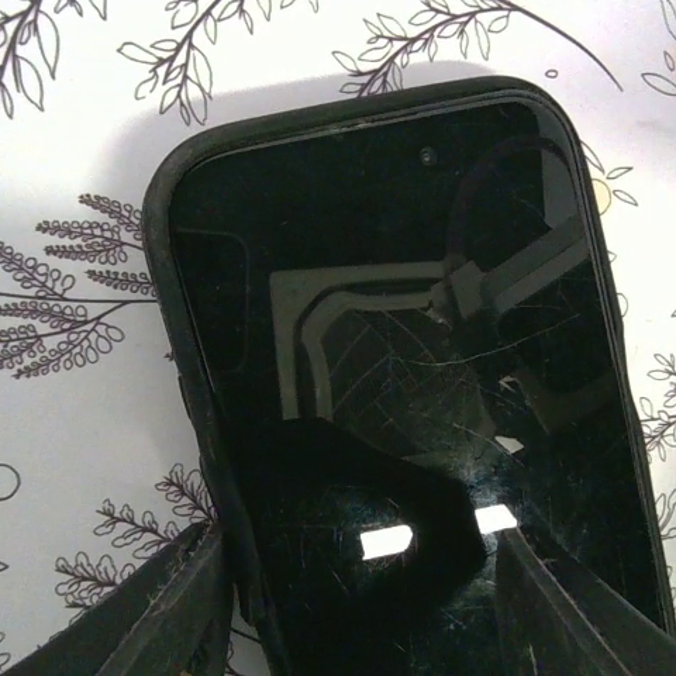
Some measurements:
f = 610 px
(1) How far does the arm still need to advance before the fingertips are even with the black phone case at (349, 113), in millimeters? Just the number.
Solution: 27
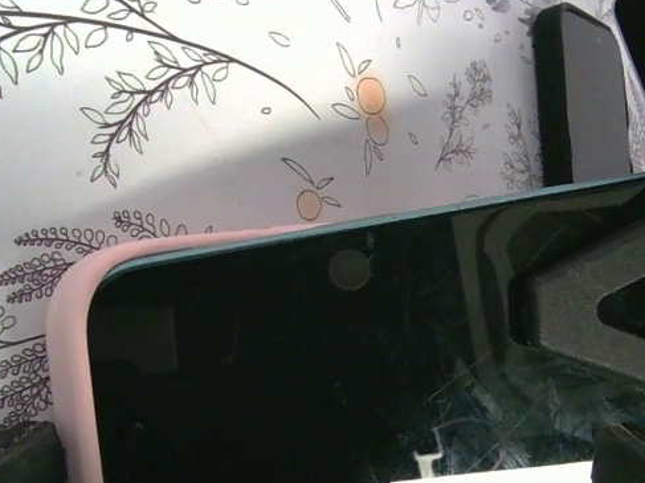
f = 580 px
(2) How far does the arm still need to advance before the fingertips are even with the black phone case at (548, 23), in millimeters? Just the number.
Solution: 187
